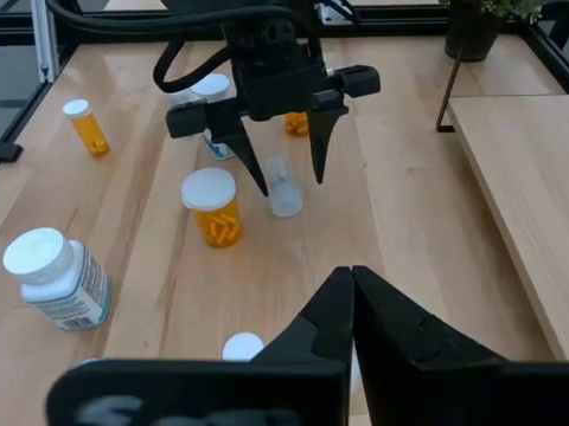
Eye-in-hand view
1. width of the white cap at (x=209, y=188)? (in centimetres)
around 4.5 centimetres
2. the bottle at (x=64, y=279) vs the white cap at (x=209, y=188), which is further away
the white cap
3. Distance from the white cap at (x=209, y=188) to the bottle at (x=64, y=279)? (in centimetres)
around 12.5 centimetres
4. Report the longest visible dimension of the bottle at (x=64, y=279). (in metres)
around 0.090 metres
